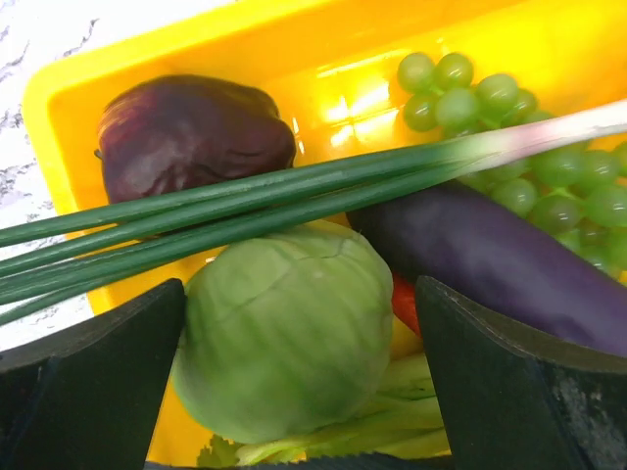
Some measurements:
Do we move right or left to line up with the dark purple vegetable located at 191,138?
left
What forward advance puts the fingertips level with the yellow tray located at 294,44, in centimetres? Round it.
9
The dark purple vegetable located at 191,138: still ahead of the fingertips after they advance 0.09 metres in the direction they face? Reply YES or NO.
NO
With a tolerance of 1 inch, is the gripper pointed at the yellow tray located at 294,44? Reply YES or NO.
NO
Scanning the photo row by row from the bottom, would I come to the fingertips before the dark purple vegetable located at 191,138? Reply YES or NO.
YES
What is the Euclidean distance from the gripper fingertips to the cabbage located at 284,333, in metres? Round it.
0.03
